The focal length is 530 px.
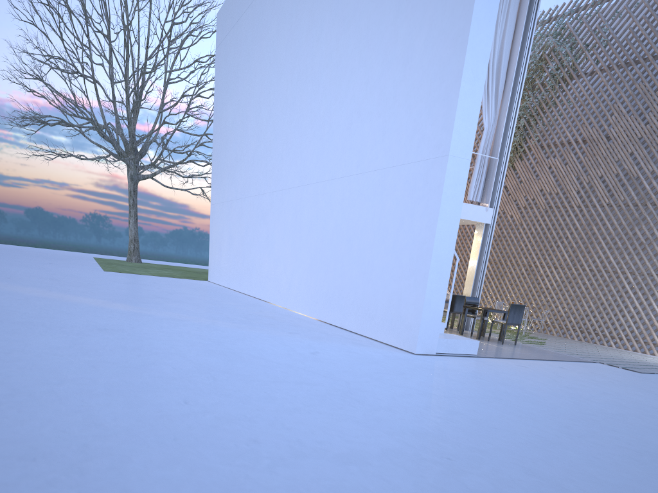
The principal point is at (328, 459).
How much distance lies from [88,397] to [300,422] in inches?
32.8

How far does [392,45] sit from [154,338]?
3.11 m

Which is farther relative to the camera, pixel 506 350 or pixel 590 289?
pixel 590 289

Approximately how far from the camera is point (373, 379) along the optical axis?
9.98ft

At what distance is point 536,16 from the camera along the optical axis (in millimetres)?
5483

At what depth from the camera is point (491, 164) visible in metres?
5.96

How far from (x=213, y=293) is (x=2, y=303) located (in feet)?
12.7

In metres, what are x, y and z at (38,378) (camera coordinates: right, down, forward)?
(-1.23, -0.34, 2.23)

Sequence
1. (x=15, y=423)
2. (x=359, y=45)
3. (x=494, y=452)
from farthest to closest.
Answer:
(x=359, y=45), (x=494, y=452), (x=15, y=423)

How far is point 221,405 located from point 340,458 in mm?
682

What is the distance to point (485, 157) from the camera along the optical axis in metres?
5.94

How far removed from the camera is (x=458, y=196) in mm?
3806

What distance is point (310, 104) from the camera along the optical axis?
571 cm

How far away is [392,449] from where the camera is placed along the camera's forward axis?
1.88 meters

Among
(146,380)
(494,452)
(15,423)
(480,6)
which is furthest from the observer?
(480,6)

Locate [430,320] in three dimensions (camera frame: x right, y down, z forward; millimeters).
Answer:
(787, -1070, 4087)

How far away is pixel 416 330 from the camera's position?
4108mm

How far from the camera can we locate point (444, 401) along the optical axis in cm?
270

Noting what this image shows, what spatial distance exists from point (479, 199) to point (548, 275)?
6.58 feet

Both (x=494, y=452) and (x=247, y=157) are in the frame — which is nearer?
(x=494, y=452)

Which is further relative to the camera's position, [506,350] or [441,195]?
[506,350]

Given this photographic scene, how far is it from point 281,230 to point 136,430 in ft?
18.6

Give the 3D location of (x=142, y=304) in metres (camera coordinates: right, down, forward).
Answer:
(-1.87, -1.55, 5.31)
